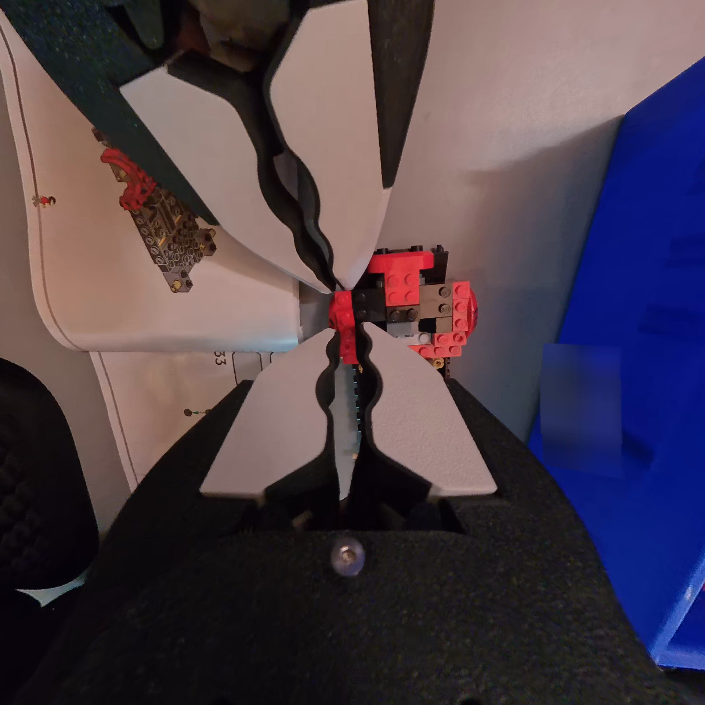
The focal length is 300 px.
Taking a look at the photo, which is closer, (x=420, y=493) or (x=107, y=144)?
(x=420, y=493)

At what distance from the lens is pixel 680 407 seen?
0.307 feet

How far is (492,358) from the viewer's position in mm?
175

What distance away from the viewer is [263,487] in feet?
0.210

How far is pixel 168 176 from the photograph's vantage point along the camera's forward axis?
90 mm

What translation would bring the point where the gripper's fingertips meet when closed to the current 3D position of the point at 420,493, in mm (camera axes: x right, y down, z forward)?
(16, 40, -80)

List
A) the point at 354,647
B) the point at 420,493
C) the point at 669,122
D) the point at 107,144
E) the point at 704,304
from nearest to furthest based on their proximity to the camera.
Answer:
the point at 354,647 < the point at 420,493 < the point at 704,304 < the point at 669,122 < the point at 107,144

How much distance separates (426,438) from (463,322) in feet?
0.279

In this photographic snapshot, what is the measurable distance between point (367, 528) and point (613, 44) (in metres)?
0.278

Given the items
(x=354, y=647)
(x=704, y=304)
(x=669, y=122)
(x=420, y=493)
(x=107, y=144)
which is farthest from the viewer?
(x=107, y=144)

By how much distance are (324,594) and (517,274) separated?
0.167 meters

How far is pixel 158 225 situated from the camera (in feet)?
0.466

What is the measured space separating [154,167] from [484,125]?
5.53 inches

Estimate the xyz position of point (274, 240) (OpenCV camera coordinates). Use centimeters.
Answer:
(-2.9, -4.1, 10.9)

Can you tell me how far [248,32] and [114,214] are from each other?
0.107 metres

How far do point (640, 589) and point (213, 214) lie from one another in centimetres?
19.1

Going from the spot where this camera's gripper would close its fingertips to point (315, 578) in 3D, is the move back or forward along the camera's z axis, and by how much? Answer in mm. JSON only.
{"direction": "back", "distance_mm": 97}

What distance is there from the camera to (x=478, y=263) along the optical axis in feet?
0.518

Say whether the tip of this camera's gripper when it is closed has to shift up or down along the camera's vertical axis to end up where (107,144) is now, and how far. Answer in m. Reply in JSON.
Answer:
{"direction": "up", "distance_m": 0.087}

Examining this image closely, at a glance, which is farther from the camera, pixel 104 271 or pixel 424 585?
pixel 104 271

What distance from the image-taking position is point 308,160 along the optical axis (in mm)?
87

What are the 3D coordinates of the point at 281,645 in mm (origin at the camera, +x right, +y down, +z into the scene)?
(-10, 40, 41)

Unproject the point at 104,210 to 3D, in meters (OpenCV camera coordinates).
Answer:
(-0.119, -0.068, 0.142)

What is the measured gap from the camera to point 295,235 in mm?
108

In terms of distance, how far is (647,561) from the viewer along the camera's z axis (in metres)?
0.098

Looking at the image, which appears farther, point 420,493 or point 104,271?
point 104,271

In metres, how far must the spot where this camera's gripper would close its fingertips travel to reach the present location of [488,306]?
0.081
